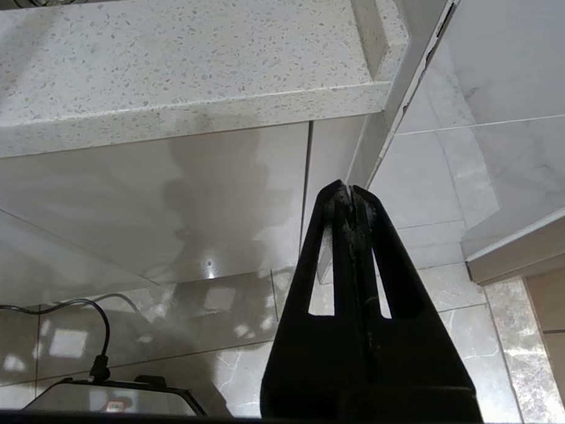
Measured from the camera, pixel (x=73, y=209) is 469 millimetres away.
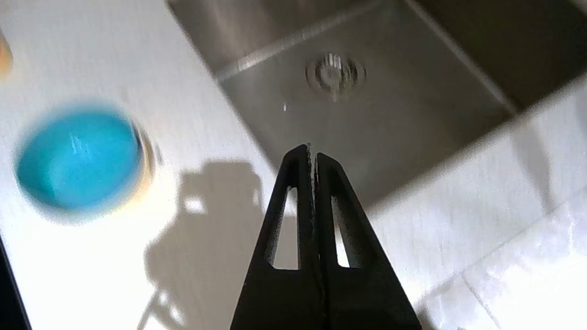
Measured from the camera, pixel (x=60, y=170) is 368 millimetres away.
